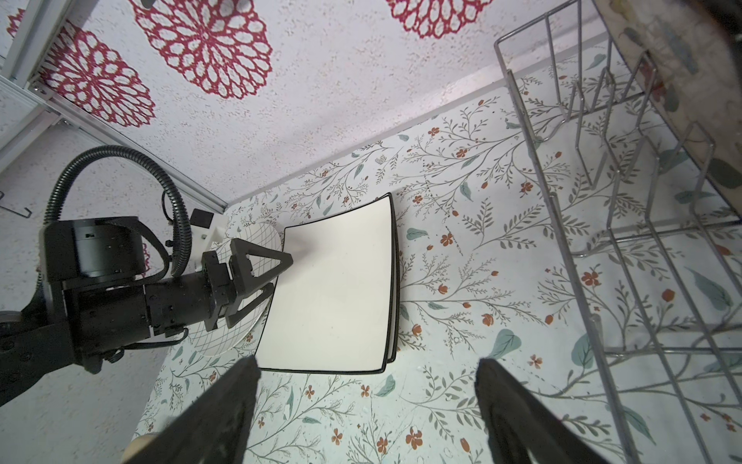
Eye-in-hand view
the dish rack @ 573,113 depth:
0.320m
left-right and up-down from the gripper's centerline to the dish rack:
Right by 0.257m / up by 0.060m
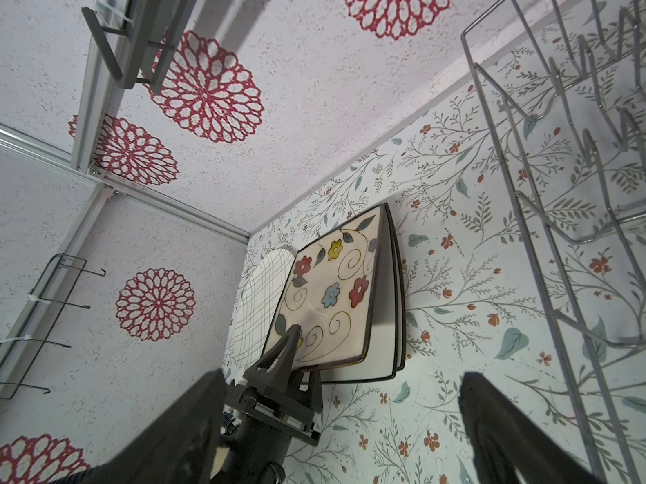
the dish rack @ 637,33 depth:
0.265m
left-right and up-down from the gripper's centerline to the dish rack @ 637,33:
Right by 0.287m / up by 0.130m
